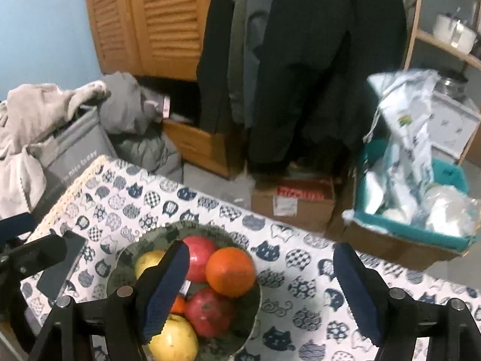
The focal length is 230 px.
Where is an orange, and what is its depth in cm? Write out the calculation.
Position in the image: (229, 267)
Opposite edges: (205, 272), (255, 272)
Apparent size = 255 − 205 = 50 px
Physical size ≈ 6.3 cm
Distance = focal length × physical size ÷ apparent size = 230 × 6.3 ÷ 50 = 29.0 cm
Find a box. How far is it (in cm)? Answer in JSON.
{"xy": [311, 215], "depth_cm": 73.9}
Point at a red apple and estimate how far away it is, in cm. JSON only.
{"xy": [208, 311], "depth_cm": 25.8}
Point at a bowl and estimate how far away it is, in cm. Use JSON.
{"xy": [214, 352], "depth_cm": 26.3}
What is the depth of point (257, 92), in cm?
48.7
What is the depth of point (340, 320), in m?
0.291
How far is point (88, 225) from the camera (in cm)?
39.8
